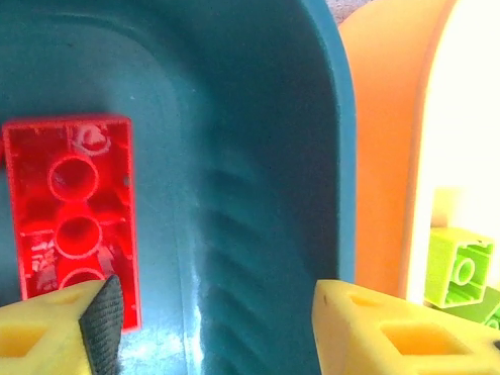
<question>How far should the hand move laterally to line up with the green brick seen at column 459, row 261?</question>
<answer>right: 0.113 m</answer>
<question>How far must the fingertips go to be at the red lego seen at column 68, row 163?</question>
<answer>0.052 m</answer>
<question>Camera distance of the green brick seen at column 459, row 261?</question>
<answer>0.180 m</answer>
